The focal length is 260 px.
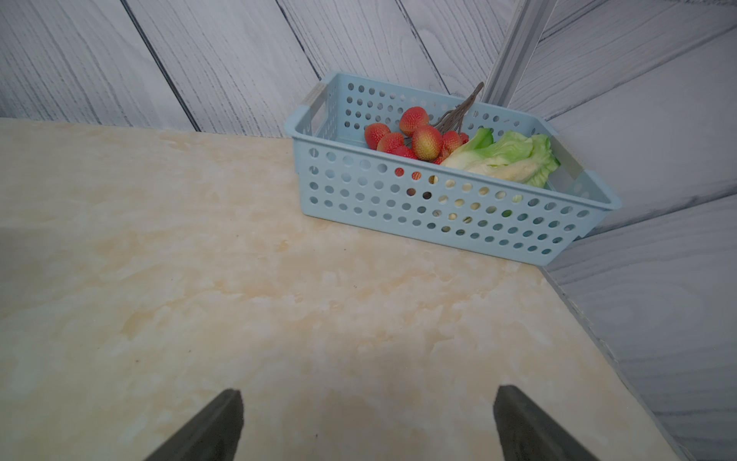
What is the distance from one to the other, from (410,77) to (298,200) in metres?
0.244

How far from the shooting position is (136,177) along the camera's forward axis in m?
0.264

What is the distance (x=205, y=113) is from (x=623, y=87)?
1.652 ft

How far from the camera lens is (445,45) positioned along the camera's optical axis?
14.04 inches

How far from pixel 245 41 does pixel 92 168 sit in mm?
218

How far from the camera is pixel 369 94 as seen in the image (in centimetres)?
34.8

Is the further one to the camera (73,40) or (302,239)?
(73,40)

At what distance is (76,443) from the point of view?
130 mm

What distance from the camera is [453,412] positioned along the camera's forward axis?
165 millimetres

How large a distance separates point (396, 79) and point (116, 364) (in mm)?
406

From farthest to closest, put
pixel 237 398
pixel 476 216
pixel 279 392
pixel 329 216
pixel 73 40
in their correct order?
1. pixel 73 40
2. pixel 329 216
3. pixel 476 216
4. pixel 279 392
5. pixel 237 398

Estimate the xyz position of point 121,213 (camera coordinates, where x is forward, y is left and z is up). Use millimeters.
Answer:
(230, 217, 21)

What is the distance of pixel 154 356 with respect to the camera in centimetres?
16.1

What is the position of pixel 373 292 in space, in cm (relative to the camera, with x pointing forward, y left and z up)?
(21.6, -0.7, -4.2)

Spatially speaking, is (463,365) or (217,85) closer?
(463,365)

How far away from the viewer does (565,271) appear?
0.306m

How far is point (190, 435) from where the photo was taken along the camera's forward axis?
0.069 metres

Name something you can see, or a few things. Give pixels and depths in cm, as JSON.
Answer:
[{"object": "light blue basket", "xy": [438, 208], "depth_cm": 23.5}]
